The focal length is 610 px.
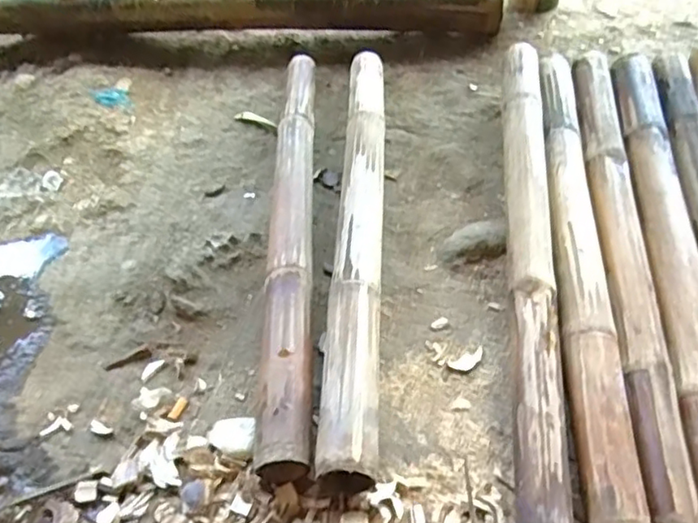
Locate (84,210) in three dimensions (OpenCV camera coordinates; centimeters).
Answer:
(-35.9, -6.9, 83.7)

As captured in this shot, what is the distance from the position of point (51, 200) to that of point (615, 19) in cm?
92.1

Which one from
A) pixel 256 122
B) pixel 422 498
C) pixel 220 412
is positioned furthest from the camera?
pixel 256 122

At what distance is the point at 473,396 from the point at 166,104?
0.682 meters

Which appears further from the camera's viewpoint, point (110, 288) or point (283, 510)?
point (110, 288)

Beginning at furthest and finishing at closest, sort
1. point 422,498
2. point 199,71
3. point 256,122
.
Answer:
point 199,71, point 256,122, point 422,498

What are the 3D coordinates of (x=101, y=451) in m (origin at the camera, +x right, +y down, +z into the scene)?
(-0.245, 0.188, 0.610)

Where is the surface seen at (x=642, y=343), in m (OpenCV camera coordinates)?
(0.286, 0.080, 0.597)

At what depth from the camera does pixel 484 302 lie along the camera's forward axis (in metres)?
0.695

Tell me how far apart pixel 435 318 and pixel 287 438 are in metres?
0.222

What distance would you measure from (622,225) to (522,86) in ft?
0.783

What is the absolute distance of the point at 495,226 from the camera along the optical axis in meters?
0.734

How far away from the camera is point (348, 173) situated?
780mm

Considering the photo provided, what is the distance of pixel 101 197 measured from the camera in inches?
33.46

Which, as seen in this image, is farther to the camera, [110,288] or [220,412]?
[110,288]

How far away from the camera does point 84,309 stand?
28.95 inches

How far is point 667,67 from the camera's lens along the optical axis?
2.816 ft

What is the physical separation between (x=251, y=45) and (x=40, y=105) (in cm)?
35.7

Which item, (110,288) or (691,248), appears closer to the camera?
(691,248)

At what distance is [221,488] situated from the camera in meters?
0.568

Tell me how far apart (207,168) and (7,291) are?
0.303 m

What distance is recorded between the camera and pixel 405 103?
0.931 metres

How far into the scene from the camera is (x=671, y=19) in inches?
39.26
